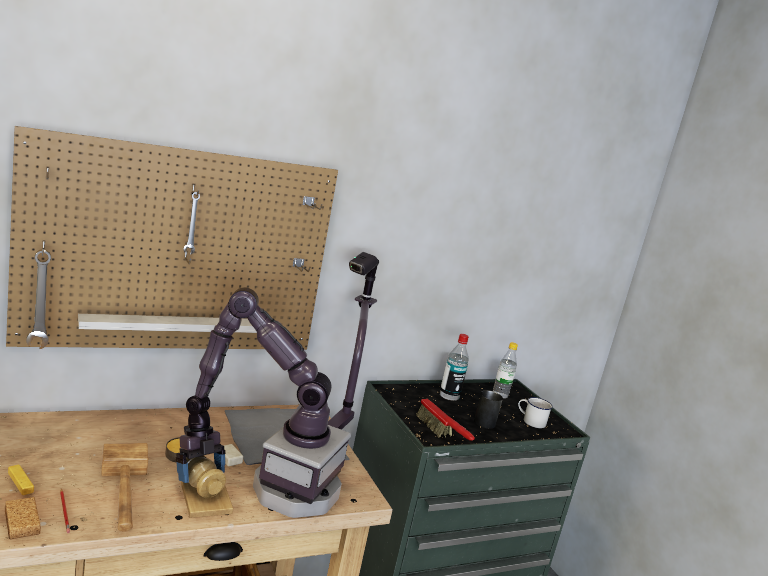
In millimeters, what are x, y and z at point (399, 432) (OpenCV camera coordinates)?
(51, 476, 2255)

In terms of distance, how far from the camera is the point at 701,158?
260.0cm

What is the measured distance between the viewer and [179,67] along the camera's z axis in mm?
1890

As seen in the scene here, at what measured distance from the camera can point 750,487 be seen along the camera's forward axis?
2.357 m

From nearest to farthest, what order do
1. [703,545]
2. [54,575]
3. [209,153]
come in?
[54,575], [209,153], [703,545]

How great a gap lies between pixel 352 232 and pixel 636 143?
47.18 inches

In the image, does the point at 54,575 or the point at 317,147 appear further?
the point at 317,147

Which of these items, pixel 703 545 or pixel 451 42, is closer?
pixel 451 42

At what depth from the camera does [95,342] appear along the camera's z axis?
2030 mm

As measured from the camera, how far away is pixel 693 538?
255.0cm

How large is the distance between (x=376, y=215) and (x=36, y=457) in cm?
123.3

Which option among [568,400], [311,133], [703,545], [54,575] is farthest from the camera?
[568,400]

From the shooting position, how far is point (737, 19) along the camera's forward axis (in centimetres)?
249.2

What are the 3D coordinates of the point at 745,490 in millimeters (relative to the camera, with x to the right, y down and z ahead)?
(1254, 703, 2373)

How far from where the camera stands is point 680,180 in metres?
2.682

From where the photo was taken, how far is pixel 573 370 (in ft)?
9.590

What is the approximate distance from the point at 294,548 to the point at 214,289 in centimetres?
80.3

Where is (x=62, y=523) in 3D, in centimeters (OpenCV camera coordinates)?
(-76.1, 55.7, 161.8)

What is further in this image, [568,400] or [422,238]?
[568,400]

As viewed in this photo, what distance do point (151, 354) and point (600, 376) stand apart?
1.897 meters

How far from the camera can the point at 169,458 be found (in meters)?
1.943

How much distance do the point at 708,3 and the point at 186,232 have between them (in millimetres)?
2075

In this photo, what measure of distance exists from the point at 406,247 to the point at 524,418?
74.6 centimetres
